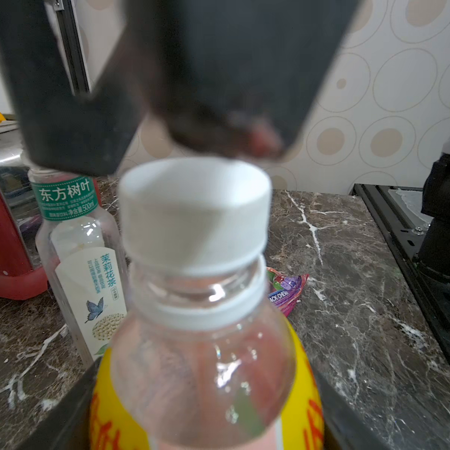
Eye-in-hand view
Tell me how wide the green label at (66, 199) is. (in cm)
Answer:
approx. 2.6 cm
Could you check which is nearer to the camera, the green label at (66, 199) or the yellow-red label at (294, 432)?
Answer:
the yellow-red label
